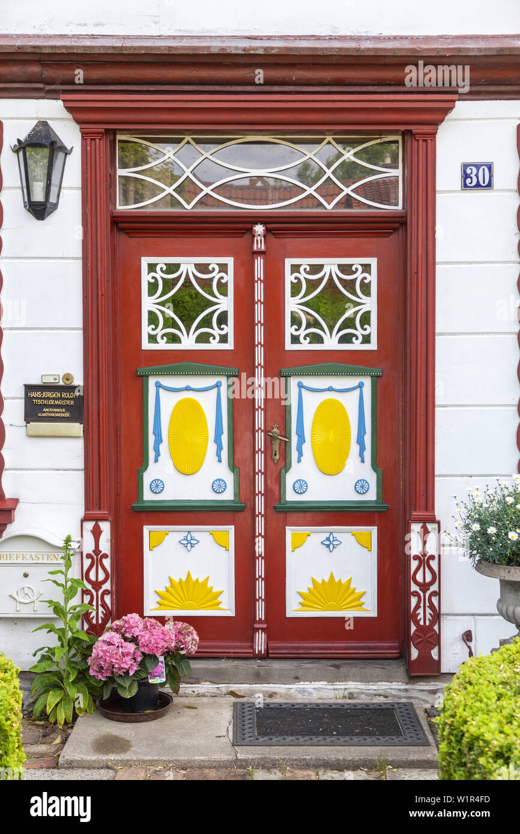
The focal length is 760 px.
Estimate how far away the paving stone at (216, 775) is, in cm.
365.0
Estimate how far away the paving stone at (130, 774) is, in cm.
361.9
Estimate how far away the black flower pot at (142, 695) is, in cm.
413.7
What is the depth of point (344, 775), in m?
3.665
